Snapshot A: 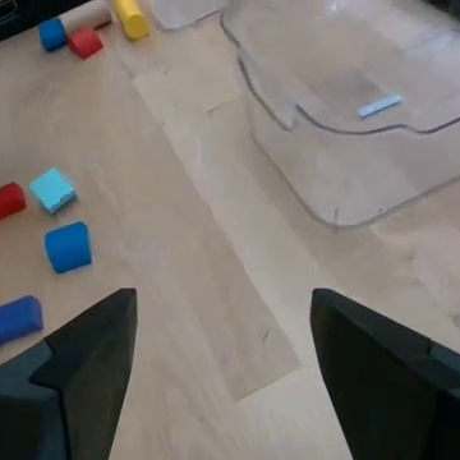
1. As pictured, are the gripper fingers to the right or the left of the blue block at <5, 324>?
Right
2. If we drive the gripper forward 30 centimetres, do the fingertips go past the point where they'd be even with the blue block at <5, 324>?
Yes
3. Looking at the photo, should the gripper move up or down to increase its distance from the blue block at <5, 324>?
Up
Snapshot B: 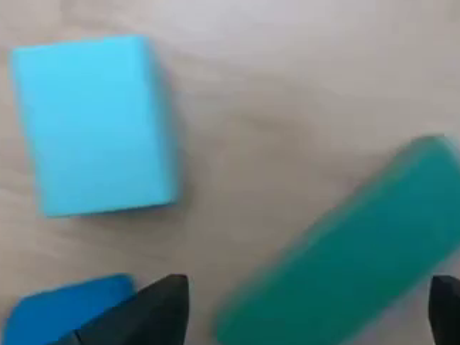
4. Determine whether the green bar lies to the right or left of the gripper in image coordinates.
Right
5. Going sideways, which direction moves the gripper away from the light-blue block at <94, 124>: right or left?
Right
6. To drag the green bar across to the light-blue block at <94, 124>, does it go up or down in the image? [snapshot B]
Up
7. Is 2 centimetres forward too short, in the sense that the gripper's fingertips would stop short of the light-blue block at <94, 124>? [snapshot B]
No
